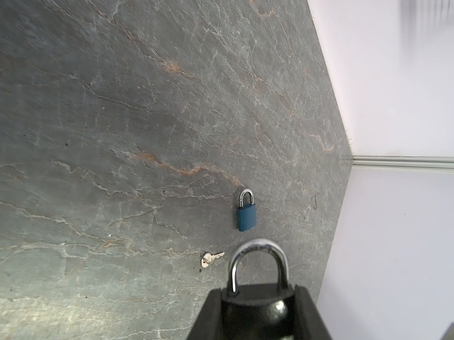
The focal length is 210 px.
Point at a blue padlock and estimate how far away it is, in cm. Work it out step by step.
Position in the image: (246, 212)
Opposite edges: (245, 189), (248, 229)
Span in the image = √((248 - 245)² + (229 - 189)²) = 40 px
Real span ≈ 6.3 cm
Depth = focal length × real span / span in the image = 210 × 6.3 / 40 = 33.1 cm
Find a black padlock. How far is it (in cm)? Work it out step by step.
Position in the image: (256, 306)
Opposite edges: (221, 300), (293, 300)
Span in the image = 293 - 221 = 72 px
Real span ≈ 3.0 cm
Depth = focal length × real span / span in the image = 210 × 3.0 / 72 = 8.8 cm
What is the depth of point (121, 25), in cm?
19.6
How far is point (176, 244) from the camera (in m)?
0.260
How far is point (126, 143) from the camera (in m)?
0.208
